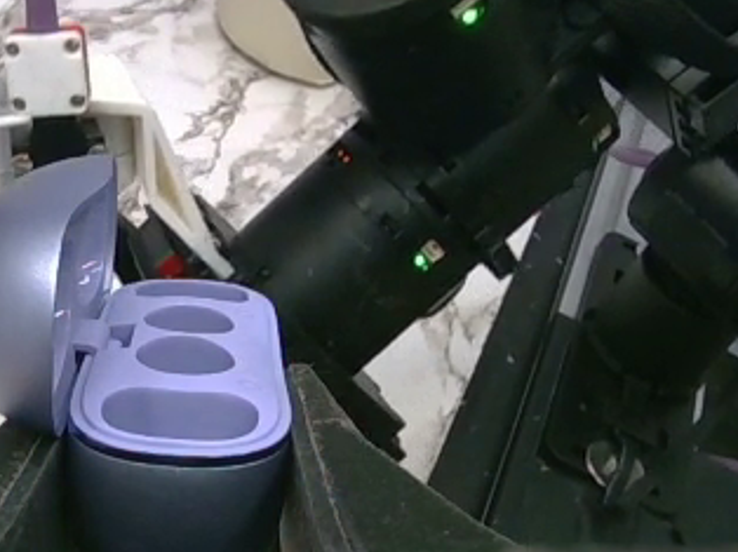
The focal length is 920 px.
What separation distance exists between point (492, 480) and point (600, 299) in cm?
14.4

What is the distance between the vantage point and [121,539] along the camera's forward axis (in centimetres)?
7.9

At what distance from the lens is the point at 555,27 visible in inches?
9.09

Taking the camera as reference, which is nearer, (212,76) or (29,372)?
(29,372)

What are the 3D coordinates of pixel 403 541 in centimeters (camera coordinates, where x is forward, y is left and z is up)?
(7.8, -0.3, -2.2)

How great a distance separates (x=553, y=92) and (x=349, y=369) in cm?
9.4

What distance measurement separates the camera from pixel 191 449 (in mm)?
103

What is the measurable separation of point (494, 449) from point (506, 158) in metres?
0.236

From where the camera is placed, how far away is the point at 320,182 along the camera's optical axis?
0.263 m

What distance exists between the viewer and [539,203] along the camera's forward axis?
0.881 feet

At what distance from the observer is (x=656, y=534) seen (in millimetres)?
454

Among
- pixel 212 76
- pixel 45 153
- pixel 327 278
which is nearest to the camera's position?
pixel 45 153

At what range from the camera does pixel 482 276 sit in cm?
54.7

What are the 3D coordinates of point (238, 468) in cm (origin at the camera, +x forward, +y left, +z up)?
(10.1, 1.5, -2.1)

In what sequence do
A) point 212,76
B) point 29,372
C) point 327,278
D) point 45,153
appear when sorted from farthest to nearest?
1. point 212,76
2. point 327,278
3. point 45,153
4. point 29,372

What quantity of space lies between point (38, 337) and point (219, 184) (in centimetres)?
43.1

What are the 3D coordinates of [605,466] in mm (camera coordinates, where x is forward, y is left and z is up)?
(464, -111, -92)

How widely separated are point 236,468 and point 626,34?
18.3 centimetres

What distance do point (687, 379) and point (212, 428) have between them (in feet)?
1.416

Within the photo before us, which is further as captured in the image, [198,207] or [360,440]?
[198,207]

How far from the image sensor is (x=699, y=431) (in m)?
0.509

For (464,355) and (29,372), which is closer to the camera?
(29,372)

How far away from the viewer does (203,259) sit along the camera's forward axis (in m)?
0.244
